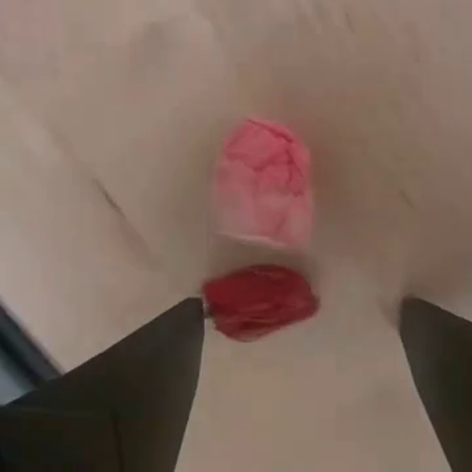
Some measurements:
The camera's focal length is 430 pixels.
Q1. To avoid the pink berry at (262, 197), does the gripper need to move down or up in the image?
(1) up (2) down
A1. 2

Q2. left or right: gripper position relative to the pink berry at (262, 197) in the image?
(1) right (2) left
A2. 1

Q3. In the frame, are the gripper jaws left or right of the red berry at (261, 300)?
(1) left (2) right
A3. 2

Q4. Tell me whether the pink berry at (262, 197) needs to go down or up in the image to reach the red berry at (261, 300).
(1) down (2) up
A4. 1

